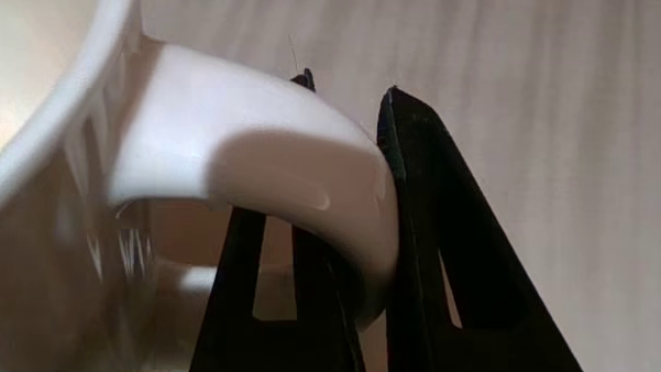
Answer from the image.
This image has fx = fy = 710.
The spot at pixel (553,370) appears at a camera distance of 7.2 centimetres.
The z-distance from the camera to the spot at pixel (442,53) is 18.5 centimetres.
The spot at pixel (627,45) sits 19.3 centimetres from the camera.
